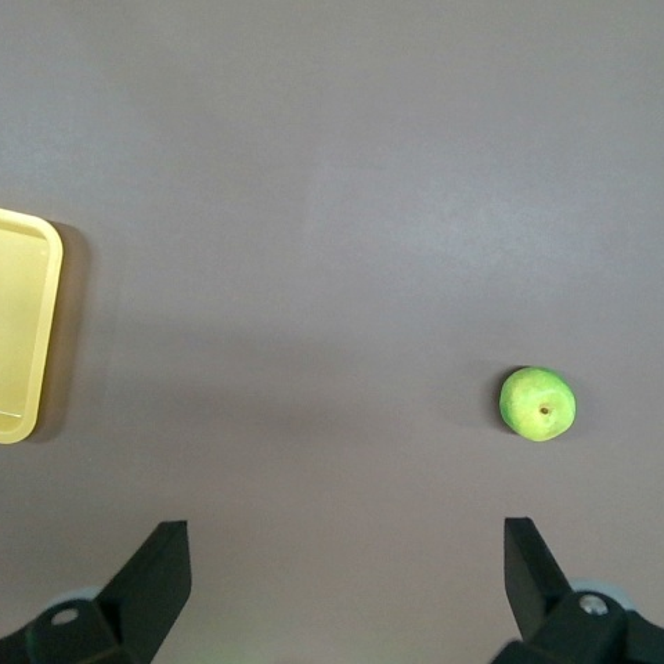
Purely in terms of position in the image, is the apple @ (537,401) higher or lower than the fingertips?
The apple @ (537,401) is higher in the image.
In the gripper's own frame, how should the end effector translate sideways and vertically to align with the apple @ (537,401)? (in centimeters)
It's 18.0 centimeters right and 6.0 centimeters down.
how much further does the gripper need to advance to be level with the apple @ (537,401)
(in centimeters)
Around 40.3 centimeters to go.
